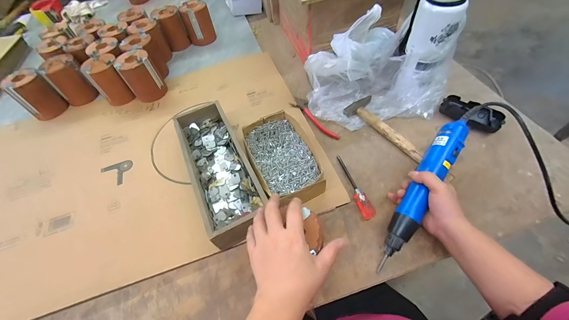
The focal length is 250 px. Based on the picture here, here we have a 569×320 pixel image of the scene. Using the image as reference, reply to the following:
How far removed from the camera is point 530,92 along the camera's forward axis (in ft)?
4.404

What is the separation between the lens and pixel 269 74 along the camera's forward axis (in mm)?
648

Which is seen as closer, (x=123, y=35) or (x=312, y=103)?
(x=312, y=103)

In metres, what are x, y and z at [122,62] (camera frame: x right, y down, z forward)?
(-0.373, -0.225, 0.572)

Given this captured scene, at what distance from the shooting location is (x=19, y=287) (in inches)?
15.65

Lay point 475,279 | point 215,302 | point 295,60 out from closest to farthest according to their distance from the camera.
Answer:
point 475,279
point 215,302
point 295,60

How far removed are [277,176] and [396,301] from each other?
326 millimetres

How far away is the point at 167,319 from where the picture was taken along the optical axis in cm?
36.6

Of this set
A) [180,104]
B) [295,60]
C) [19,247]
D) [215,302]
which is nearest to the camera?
[215,302]

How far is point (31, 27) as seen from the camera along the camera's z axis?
0.906m

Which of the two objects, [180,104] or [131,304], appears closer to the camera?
[131,304]

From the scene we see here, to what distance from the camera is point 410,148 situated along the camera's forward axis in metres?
0.472

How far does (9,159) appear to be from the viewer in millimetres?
550

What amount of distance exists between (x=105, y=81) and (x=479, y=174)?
2.633 ft

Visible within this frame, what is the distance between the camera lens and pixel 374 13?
0.472m

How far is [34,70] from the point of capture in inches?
22.75

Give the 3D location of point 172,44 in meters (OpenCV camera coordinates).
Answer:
(-0.332, -0.340, 0.735)

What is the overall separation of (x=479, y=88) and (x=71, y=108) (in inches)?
39.14

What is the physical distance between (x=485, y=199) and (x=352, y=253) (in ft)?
0.824

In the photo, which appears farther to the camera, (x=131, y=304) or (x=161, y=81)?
(x=161, y=81)

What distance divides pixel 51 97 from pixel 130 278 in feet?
1.678

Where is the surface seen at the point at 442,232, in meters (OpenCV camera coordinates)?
(0.227, 0.104, 0.356)

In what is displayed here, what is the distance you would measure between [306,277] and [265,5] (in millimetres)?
837
